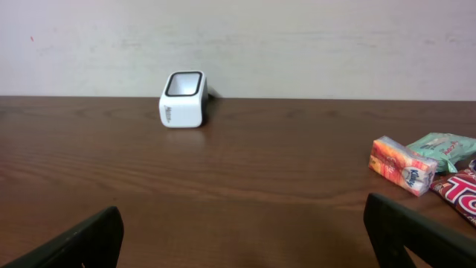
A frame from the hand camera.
Relative to the jaws, the side-to-side position of the white box-shaped barcode scanner is 10.4 cm to the left.
Projected onto the approach axis, the distance from the fingertips to the white box-shaped barcode scanner comes to 37.1 cm.
